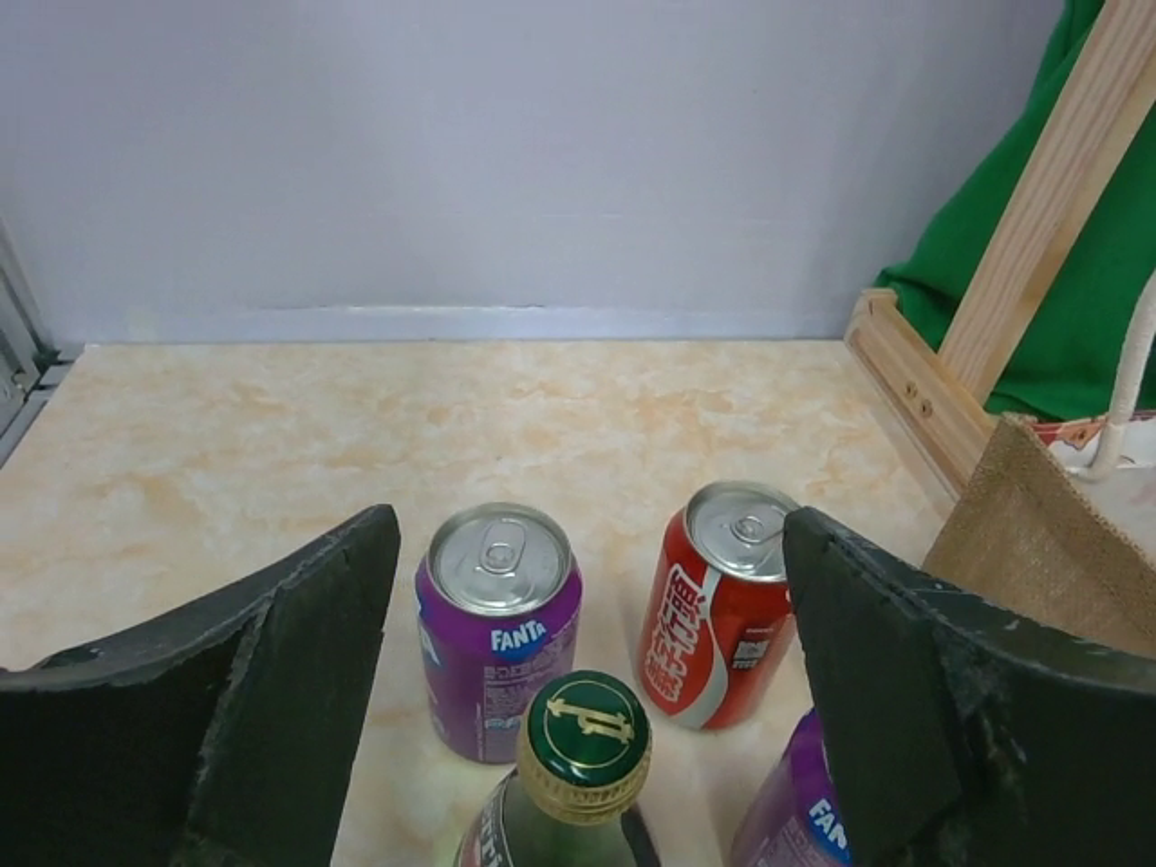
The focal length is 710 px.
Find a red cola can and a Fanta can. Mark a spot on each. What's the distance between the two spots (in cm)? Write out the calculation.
Red cola can: at (719, 605), depth ≈ 27.3 cm
Fanta can: at (499, 624), depth ≈ 24.9 cm
Difference in the image plane ≈ 8.2 cm
Depth difference = 27.3 − 24.9 = 2.4 cm
Distance = √(difference in the image plane² + depth difference²) = √(8.2² + 2.4²) = 8.5 cm
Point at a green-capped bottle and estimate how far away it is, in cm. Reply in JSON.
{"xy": [584, 732], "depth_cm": 14.1}
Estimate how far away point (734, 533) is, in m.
0.282
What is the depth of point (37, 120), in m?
0.457
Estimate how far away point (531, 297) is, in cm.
58.9
